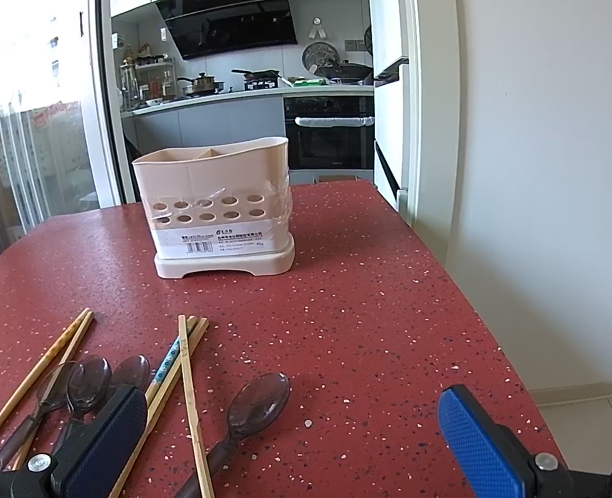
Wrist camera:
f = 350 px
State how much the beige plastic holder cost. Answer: Can't tell from the photo
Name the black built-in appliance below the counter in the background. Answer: An oven
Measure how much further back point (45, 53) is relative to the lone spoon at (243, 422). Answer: The gap is 39.6 cm.
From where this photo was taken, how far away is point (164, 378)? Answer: 20.7 cm, roughly.
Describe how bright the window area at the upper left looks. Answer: Very bright, overexposed
